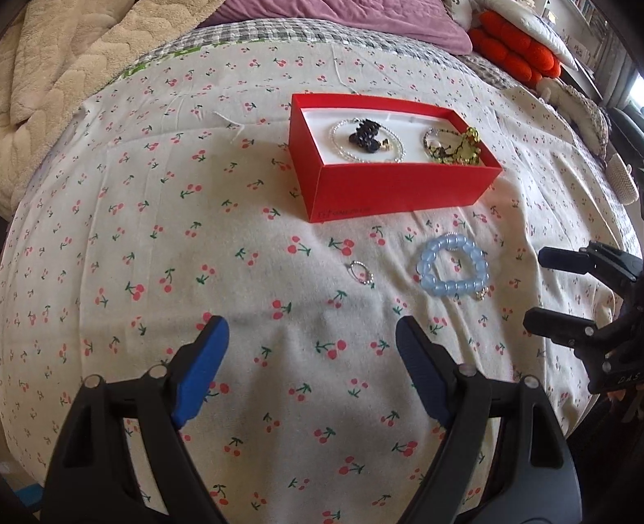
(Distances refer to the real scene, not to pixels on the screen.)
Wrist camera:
Quick check: how far is the spot at x=269, y=76 from the spot at x=402, y=68?
Answer:
22.5 cm
Where along the depth axis is the spot at x=235, y=263, counting from the camera?
Answer:
15.6 cm
I need to know which is nearer the camera, the spot at x=375, y=392 or the spot at x=439, y=360.
Answer:
The spot at x=439, y=360
distance camera the spot at x=269, y=76
Answer:
26.8 cm
